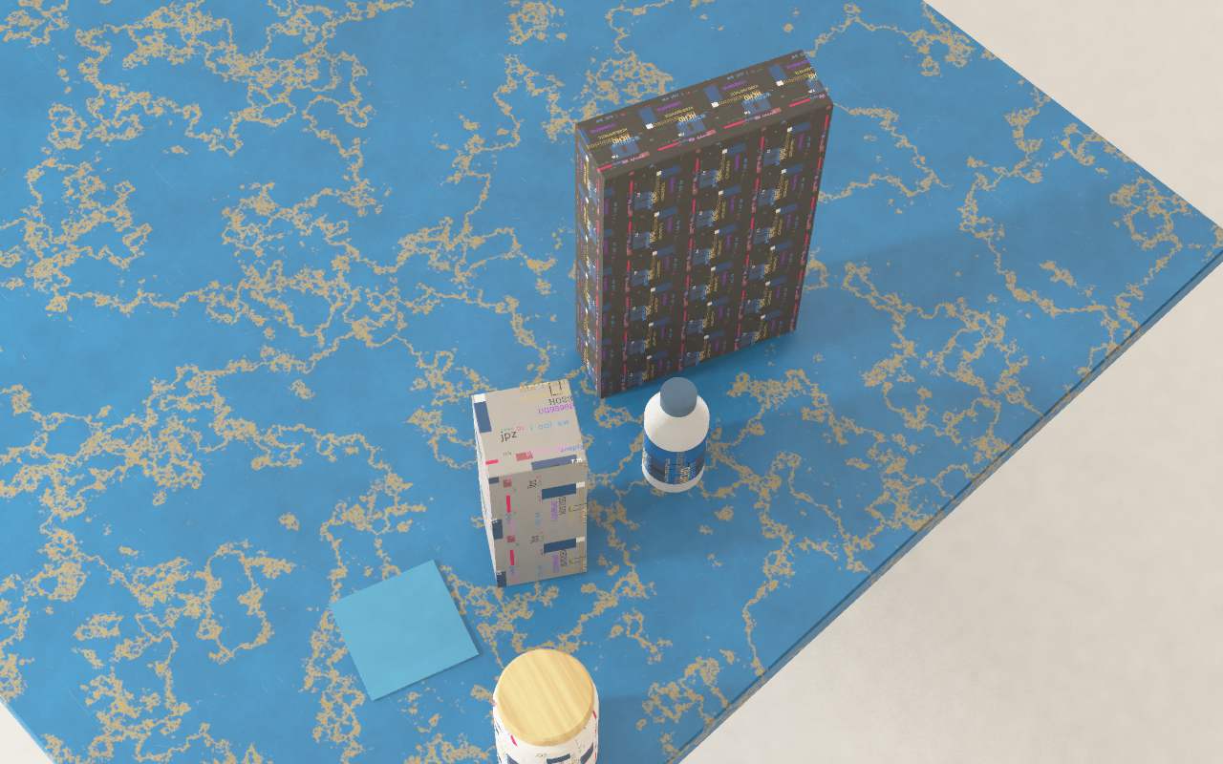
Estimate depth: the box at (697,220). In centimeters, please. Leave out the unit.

164

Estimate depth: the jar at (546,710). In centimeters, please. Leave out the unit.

155

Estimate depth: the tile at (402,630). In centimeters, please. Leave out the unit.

171

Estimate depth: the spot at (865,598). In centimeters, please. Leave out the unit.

247

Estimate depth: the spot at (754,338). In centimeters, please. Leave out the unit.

184

